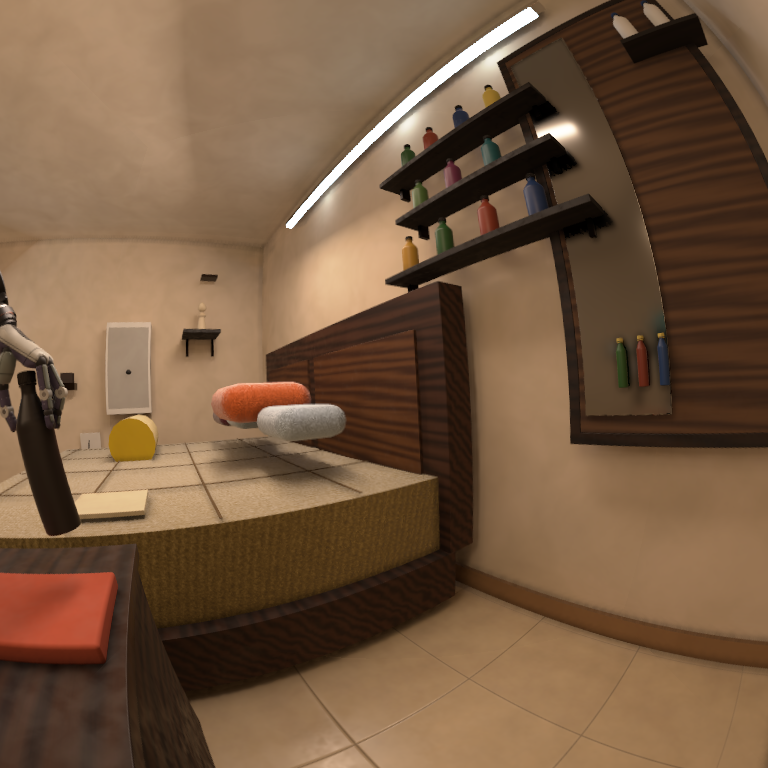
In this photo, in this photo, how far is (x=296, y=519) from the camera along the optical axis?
93.4cm

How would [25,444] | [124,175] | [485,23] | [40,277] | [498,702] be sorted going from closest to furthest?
[25,444], [498,702], [485,23], [124,175], [40,277]

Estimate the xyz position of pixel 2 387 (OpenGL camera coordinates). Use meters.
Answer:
(-0.499, -0.005, -0.260)

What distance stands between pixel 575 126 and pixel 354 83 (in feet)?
4.718

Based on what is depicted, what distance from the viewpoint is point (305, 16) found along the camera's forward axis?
0.982 meters

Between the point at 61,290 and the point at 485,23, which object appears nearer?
the point at 485,23

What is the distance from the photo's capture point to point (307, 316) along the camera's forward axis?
2698 mm

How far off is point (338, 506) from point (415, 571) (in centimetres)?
38.5

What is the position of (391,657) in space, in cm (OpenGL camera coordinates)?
(2.5, -90.8, -91.4)

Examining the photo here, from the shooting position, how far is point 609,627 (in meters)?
0.801

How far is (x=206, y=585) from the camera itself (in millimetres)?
759

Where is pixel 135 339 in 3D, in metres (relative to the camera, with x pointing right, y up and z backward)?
(-2.445, 0.438, -2.822)

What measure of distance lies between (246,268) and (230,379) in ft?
4.281

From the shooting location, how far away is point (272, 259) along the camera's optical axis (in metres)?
3.511

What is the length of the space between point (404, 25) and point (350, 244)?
1.408 m

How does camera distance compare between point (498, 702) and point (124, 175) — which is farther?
point (124, 175)

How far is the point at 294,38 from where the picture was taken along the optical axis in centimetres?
111.9

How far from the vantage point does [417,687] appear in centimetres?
75.9

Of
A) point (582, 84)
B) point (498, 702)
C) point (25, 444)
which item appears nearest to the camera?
point (25, 444)

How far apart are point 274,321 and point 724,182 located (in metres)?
3.547

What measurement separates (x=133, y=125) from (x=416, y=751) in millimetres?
3239

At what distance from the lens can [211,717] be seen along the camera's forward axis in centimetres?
56.6

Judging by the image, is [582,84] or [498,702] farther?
[582,84]
